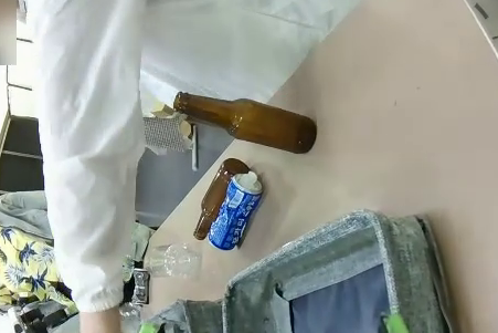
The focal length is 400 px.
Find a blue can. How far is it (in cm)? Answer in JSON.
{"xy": [243, 197], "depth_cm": 61.9}
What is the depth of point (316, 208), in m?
0.52
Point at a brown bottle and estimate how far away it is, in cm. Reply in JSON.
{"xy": [253, 122], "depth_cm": 49.1}
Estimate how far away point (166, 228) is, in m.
1.09
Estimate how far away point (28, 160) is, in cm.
505.8
